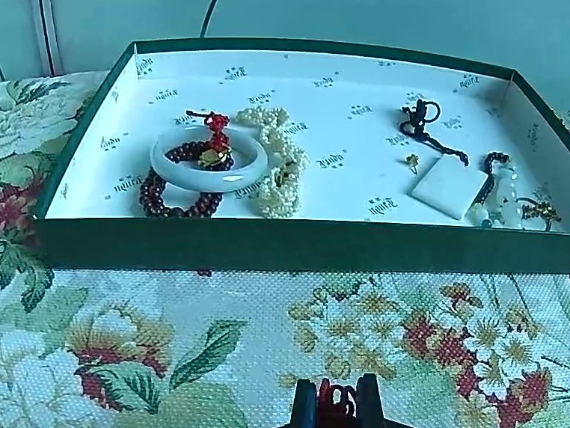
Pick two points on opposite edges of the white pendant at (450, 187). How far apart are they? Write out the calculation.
Actual size ≈ 3.5 cm
Endpoints: (421, 175), (472, 196)
Size in pixels = √((472 − 421)² + (196 − 175)²) = 55 px
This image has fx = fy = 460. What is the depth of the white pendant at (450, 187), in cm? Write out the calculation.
Distance from the camera = focal length × actual size / size in pixels = 460 × 3.5 / 55 = 29.3 cm
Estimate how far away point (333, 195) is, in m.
0.264
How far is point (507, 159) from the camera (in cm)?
31.3
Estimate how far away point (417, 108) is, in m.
0.318
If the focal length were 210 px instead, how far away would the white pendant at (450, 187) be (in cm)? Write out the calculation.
Distance from the camera = focal length × actual size / size in pixels = 210 × 3.5 / 55 = 13.4 cm
